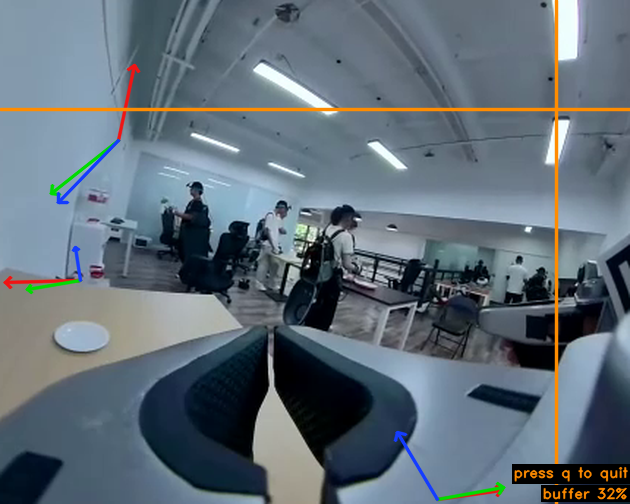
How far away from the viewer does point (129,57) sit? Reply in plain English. Around 3.6 feet.
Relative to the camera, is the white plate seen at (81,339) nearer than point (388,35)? yes
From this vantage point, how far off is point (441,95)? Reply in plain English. Estimated at 8.3 feet.
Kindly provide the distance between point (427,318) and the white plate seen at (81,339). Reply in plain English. About 16.2 feet.
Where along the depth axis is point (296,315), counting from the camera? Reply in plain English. It's roughly 6.7 feet from the lens.
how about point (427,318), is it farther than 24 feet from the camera no
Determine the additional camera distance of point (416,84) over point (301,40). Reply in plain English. Something like 1.8 feet.
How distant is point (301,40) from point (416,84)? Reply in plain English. It comes to 5.6 feet.
